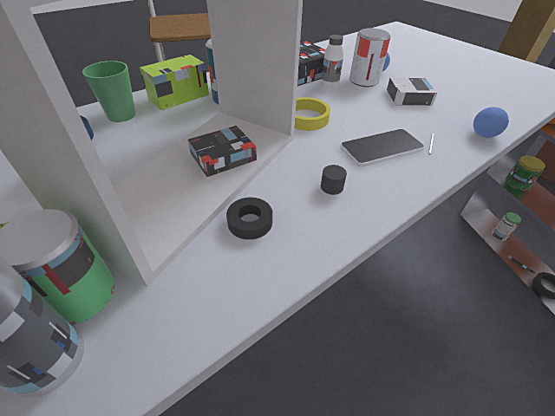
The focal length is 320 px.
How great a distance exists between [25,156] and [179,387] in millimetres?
269

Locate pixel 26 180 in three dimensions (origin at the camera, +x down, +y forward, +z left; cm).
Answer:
(-3.1, 35.9, 28.4)

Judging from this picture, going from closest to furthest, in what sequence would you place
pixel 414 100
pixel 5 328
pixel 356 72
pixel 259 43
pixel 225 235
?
pixel 5 328
pixel 225 235
pixel 259 43
pixel 414 100
pixel 356 72

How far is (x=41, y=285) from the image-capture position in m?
0.285

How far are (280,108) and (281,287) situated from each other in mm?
326

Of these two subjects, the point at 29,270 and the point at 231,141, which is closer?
the point at 29,270

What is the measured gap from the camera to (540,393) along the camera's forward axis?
0.961 meters

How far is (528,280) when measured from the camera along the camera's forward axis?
122.2 cm

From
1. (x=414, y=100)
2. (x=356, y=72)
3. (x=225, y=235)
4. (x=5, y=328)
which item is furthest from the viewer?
(x=356, y=72)

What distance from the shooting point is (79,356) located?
0.315 meters

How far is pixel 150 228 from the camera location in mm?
424

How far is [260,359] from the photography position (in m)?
1.013

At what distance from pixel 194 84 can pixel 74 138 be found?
0.502 metres

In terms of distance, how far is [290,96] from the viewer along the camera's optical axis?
537 millimetres

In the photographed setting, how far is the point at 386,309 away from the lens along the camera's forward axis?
114.1 centimetres

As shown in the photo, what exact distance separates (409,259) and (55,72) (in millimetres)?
1322

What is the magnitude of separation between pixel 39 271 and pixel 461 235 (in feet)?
4.962

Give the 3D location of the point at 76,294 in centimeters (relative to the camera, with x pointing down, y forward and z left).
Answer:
(8.5, 31.4, 19.9)

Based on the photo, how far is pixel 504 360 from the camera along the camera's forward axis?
3.361 ft

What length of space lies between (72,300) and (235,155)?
0.290 m

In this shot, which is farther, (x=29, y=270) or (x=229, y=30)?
(x=229, y=30)

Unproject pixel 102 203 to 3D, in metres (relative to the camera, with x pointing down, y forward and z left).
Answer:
(-0.004, 0.280, 0.154)
